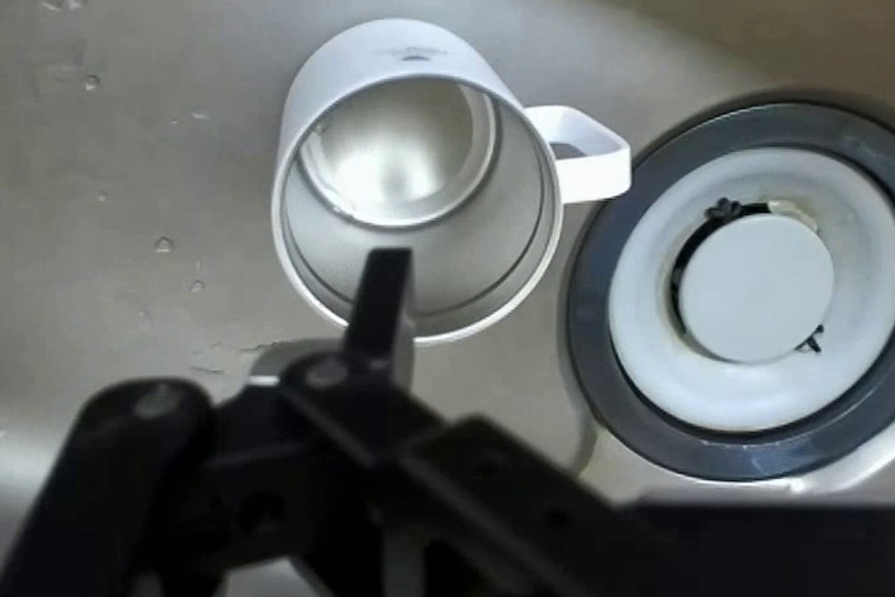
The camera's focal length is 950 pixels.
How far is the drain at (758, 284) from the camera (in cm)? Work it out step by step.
Actual size ≈ 18.5 cm
Edges: (701, 476), (813, 102)
Size in the image = sqrt((813 - 701)^2 + (476 - 102)^2) = 390 px
Depth = focal length * actual size / size in the image = 950 * 18.5 / 390 = 45.1 cm
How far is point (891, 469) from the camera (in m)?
0.457
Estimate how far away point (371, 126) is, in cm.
36.3
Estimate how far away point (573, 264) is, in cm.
41.1
